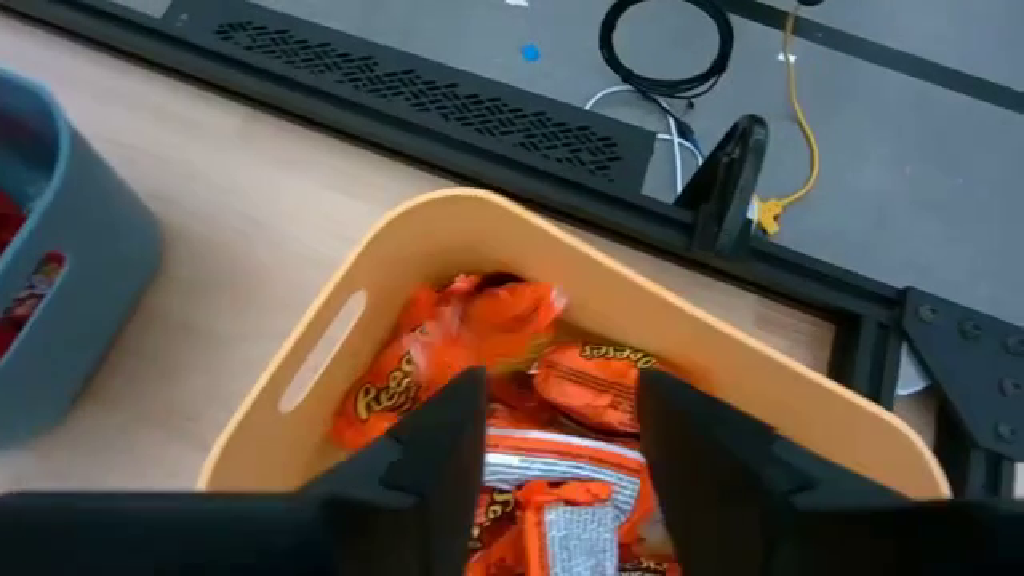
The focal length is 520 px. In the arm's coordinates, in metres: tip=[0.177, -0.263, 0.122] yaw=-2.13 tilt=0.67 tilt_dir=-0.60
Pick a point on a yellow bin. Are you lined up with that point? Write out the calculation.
Yellow bin: pixel (460, 231)
Going straight down, the gripper lands at: (536, 414)
Offset right in the image ~ -0.030 m
Offset up in the image ~ 0.063 m
Image right, in the arm's axes = (cos(yaw), sin(yaw)) = (cos(-2.13), sin(-2.13)) = (-0.531, -0.848)
Image up, in the arm's axes = (-sin(yaw), cos(yaw)) = (0.848, -0.531)
Move = offset right * image right + offset up * image up = -0.030 * (-0.531, -0.848) + 0.063 * (0.848, -0.531) = (0.069, -0.008) m
Goal = tip + move = (0.177, -0.263) + (0.069, -0.008) = (0.246, -0.271) m
Distance to move = sqrt(0.069**2 + (-0.008)**2) = 0.069 m
Lined up (within 0.02 m)? 0.069 >= 0.02, so no
